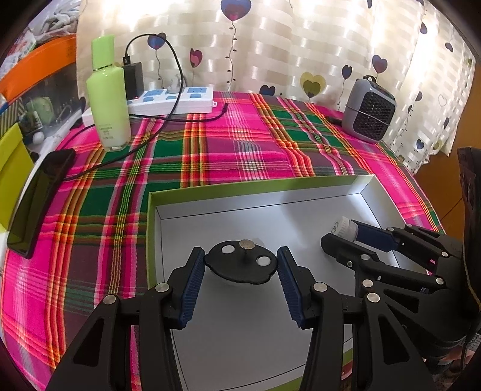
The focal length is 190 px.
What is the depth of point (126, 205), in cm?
15.2
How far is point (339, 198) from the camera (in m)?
0.194
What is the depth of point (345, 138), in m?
0.310
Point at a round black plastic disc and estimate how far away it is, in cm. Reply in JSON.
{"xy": [244, 262], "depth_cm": 10.5}
